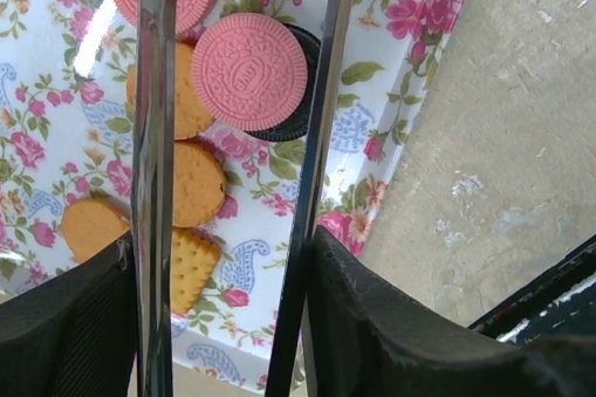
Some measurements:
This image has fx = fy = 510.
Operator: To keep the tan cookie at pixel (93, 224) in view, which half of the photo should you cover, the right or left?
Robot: Right
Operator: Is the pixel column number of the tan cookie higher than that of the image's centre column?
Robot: No
